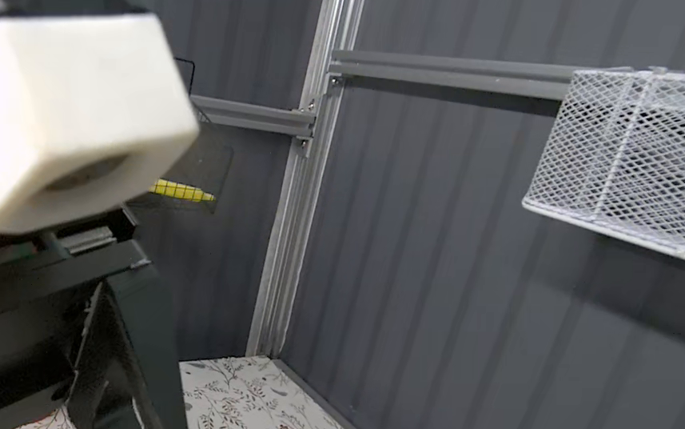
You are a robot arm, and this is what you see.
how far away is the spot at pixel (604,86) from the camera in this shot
The spot at pixel (604,86) sits about 51.2 cm away.
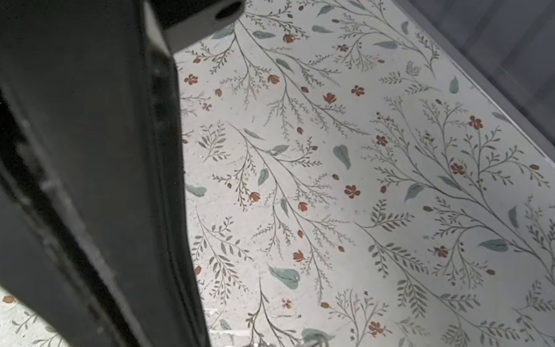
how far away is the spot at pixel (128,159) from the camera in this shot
The spot at pixel (128,159) sits about 6.0 cm away.
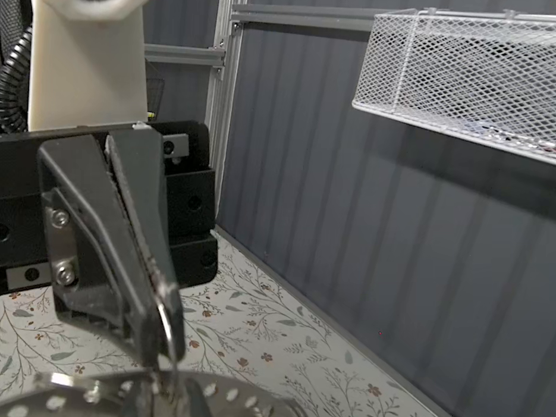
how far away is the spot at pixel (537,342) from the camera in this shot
The spot at pixel (537,342) sits about 57.9 cm away.
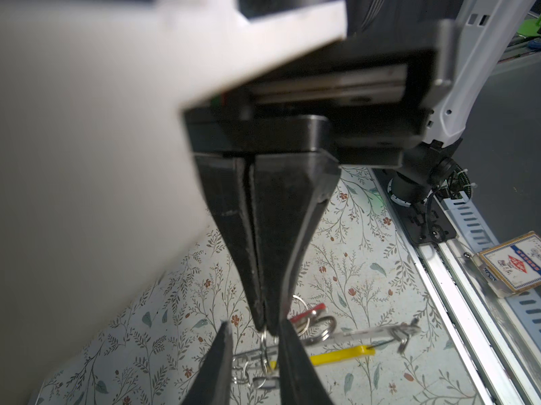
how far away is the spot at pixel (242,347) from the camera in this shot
The spot at pixel (242,347) sits about 37.8 cm away.
